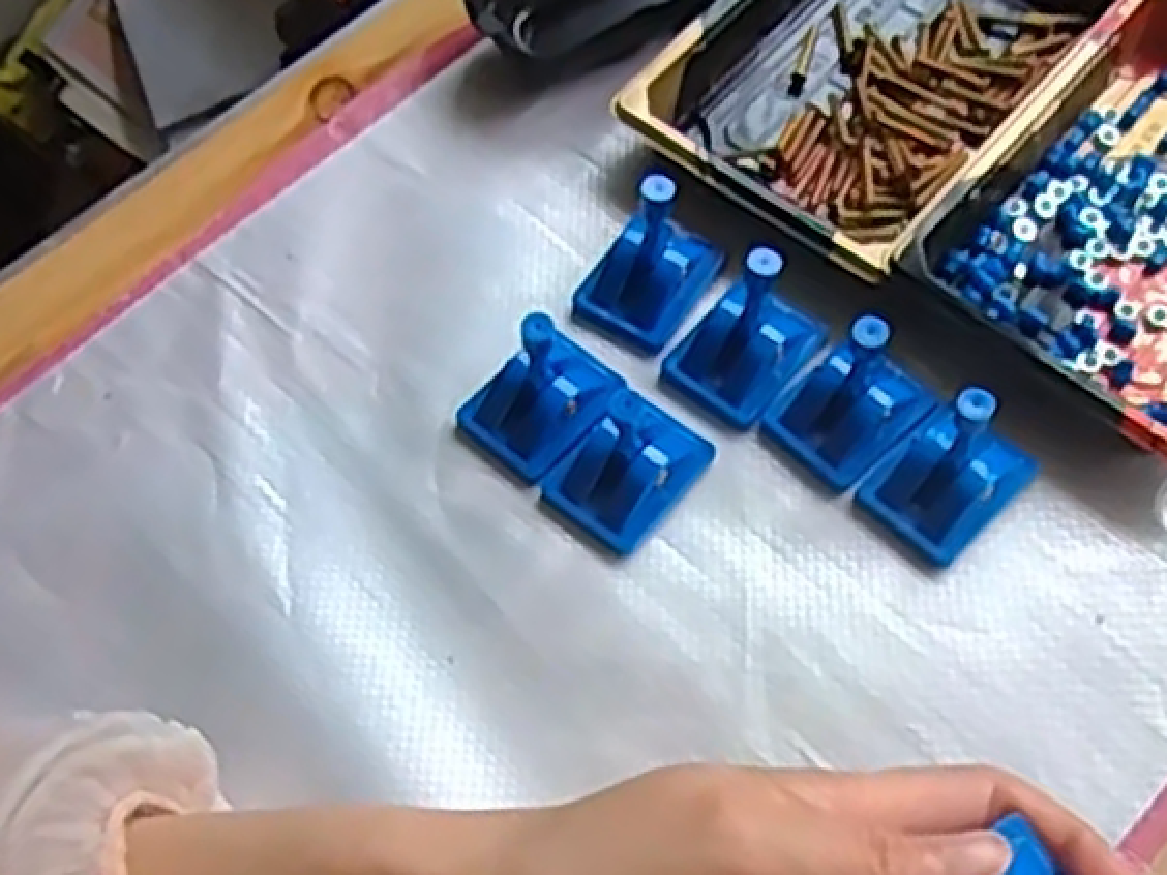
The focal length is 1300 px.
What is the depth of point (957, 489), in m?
0.34
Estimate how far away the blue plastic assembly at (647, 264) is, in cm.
39.4
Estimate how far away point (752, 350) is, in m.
0.37
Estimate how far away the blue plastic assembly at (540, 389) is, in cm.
38.2
